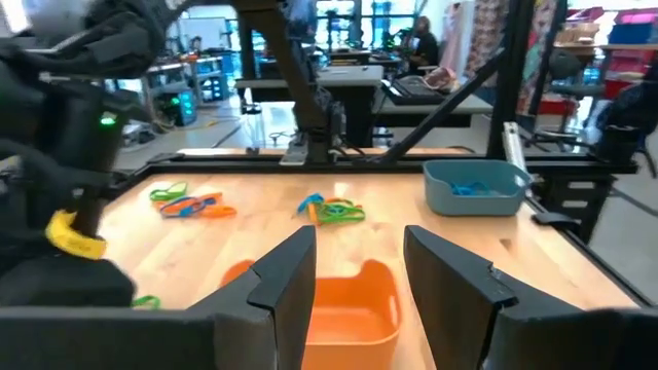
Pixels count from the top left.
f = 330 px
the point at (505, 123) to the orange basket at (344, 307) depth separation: 30 centimeters
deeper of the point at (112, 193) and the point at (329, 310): the point at (329, 310)
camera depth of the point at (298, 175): 69 centimeters
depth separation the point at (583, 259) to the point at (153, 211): 14 centimeters
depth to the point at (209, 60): 503 centimeters
